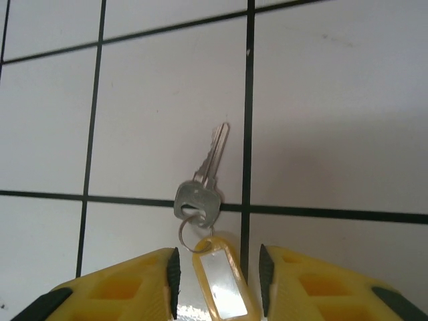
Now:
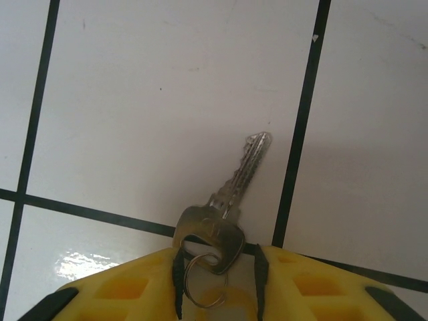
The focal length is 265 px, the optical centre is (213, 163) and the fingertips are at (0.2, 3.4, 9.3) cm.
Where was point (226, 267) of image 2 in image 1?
[211, 223]
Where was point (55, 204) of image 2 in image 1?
[105, 198]
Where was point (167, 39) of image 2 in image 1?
[158, 78]
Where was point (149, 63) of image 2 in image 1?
[149, 96]
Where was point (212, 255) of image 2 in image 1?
[200, 215]
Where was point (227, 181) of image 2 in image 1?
[204, 160]
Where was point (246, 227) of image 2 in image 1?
[222, 190]
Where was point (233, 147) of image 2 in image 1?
[205, 137]
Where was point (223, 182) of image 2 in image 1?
[202, 162]
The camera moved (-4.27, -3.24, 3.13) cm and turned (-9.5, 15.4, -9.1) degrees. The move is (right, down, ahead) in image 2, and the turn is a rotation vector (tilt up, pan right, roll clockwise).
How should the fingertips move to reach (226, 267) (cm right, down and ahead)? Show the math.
Same point in image 1: (211, 223)
Lens distortion: small
Corrected for the turn = (211, 223) rotated by (9.5, -15.4, 9.1) degrees = (133, 173)
Shift in y = 173 − 267 = -94 px
Pixels from centre = 173 − 163 = 10 px
Depth = (focal length × move down − pixels from centre × move ahead) / shift = (265 × (-3.24) − 10 × 3.13) / (-94) = (-858.6 − 31.3) / (-94) = -889.9 / (-94) = 9.5 cm
Right of the camera = (x − centre x) × depth / focal length = (226 − 213) × 9.5 / 265 = 0.5 cm
Down from the camera = (y − centre y) × depth / focal length = (267 − 163) × 9.5 / 265 = 3.7 cm
From the fingertips = (right, down, depth) − fingertips = (0.5, 3.7, 9.5) − (0.2, 3.4, 9.3) = (0.3, 0.3, 0.2) cm
Would closing now pinch that exact spot? yes
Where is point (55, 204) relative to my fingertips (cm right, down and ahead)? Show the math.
Same point in image 1: (105, 198)
Lens distortion: small
Corrected for the turn = (105, 198) rotated by (9.5, -15.4, 9.1) degrees = (8, 129)
Shift in y = 129 − 204 = -75 px
Pixels from centre = 129 − 163 = -34 px
Depth = (focal length × move down − pixels from centre × move ahead) / shift = (265 × (-3.24) − (-34) × 3.13) / (-75) = (-858.6 − (-106.42)) / (-75) = -752.18 / (-75) = 10.0 cm
Right of the camera = (x − centre x) × depth / focal length = (55 − 213) × 10.0 / 265 = -6.0 cm
Down from the camera = (y − centre y) × depth / focal length = (204 − 163) × 10.0 / 265 = 1.5 cm
From the fingertips = (right, down, depth) − fingertips = (-6.0, 1.5, 10.0) − (0.2, 3.4, 9.3) = (-6.2, -1.9, 0.7) cm
Would closing now pinch that exact spot? no
